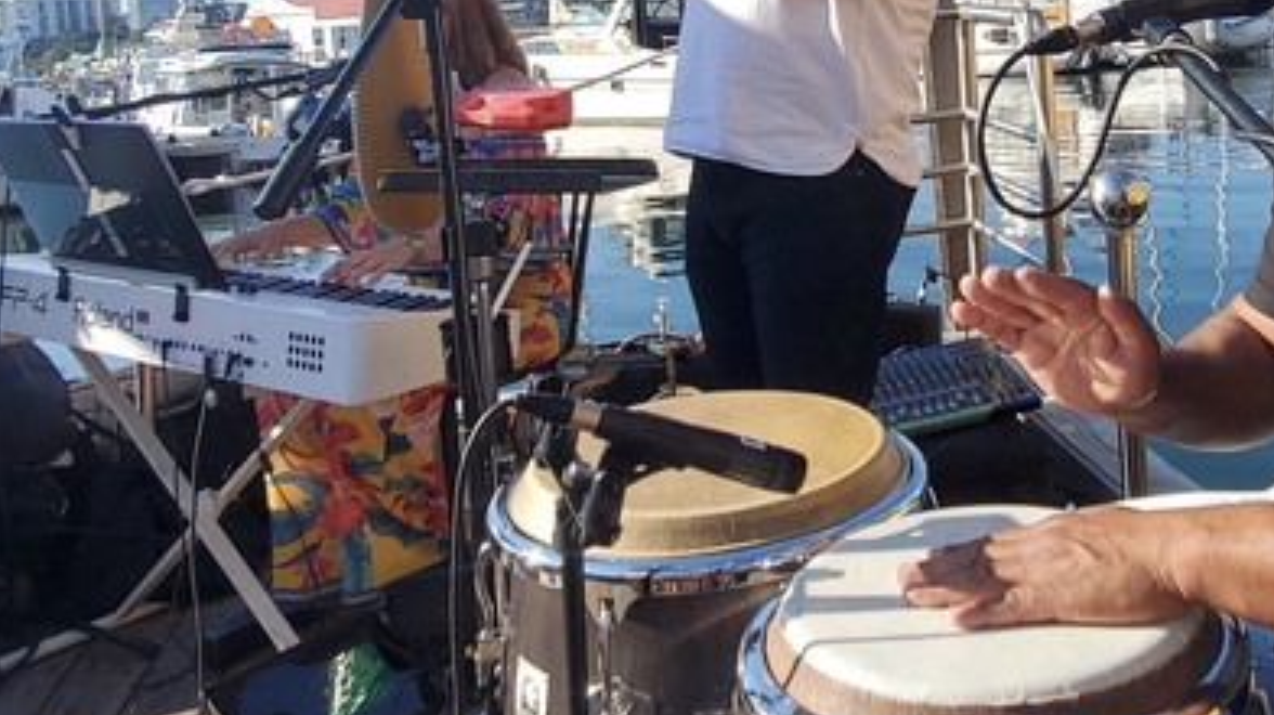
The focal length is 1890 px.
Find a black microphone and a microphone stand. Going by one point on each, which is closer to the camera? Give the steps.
Black microphone: pixel (674, 443), depth ≈ 123.4 cm
Microphone stand: pixel (469, 303), depth ≈ 175.2 cm
Depths: 123.4 < 175.2
Closer to the camera: black microphone
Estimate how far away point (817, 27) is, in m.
2.21
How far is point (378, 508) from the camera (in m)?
2.60
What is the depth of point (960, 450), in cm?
251.8
